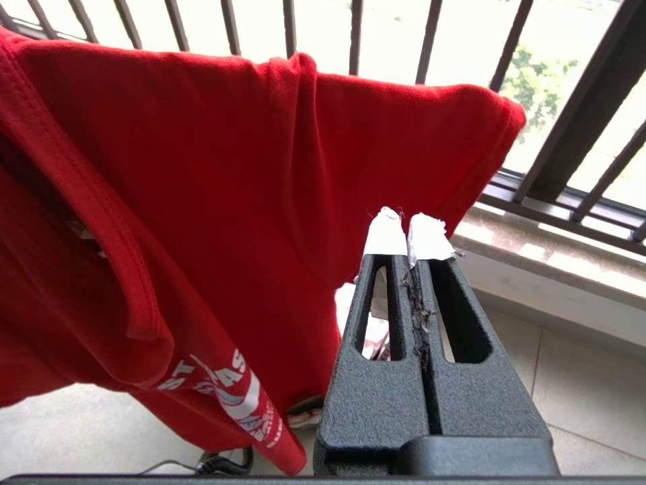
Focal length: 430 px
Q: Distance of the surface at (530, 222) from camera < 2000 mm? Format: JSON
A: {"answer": true}
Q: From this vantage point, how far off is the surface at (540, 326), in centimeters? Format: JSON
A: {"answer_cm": 105.9}
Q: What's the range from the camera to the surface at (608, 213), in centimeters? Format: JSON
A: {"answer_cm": 84.5}
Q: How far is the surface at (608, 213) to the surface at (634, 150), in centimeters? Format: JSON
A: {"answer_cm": 19.5}
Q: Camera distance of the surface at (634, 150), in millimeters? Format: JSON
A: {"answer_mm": 688}
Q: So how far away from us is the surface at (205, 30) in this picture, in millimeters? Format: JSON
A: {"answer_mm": 962}
